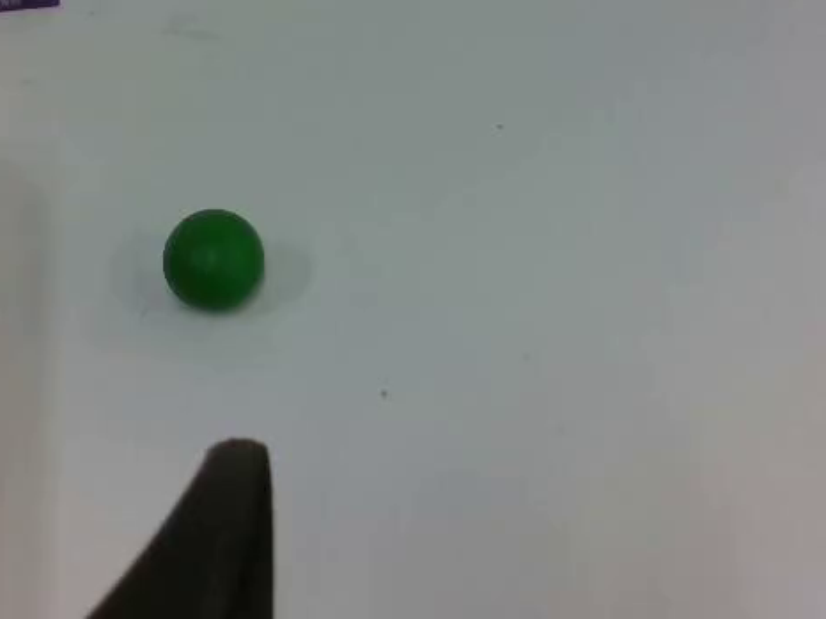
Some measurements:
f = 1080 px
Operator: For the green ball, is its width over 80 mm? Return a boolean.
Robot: False
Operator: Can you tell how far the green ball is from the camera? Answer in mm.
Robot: 459 mm
